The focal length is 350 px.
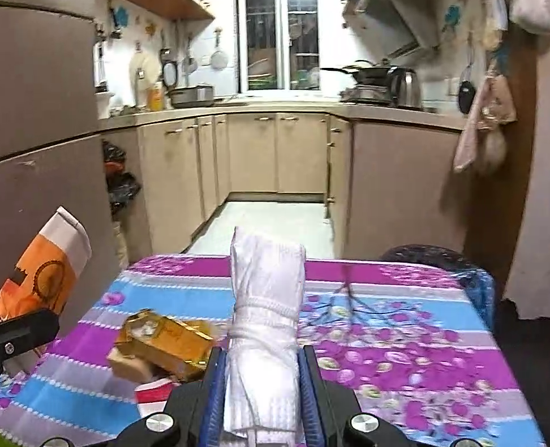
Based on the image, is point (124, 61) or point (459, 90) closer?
point (459, 90)

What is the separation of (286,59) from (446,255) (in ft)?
8.061

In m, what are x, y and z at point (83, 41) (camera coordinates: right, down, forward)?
(-0.499, -0.508, 0.740)

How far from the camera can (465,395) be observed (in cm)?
30.3

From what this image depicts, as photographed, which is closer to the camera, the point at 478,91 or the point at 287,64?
the point at 478,91

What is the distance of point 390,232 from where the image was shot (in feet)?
4.297

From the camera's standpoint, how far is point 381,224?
130.5 cm

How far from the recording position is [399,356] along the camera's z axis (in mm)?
374

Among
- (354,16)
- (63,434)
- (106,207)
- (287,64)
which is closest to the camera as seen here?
(63,434)

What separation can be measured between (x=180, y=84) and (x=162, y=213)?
5.659ft

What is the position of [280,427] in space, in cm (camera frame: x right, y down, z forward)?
(0.2, 6.2, 9.4)

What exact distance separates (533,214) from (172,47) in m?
2.857

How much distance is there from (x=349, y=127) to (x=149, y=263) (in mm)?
906

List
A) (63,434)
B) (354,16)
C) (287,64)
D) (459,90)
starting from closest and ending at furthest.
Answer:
(63,434) < (459,90) < (354,16) < (287,64)

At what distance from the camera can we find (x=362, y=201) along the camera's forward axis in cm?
128.8

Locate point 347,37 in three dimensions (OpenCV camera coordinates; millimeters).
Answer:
(650, -1680, 2750)

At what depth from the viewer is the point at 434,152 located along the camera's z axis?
1.185m

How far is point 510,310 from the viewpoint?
1022 millimetres

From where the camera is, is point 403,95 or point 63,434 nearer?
point 63,434

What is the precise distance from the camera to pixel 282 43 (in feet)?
9.496

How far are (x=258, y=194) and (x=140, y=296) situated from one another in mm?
2414

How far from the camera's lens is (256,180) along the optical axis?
112.18 inches

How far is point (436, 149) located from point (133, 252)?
130.1cm
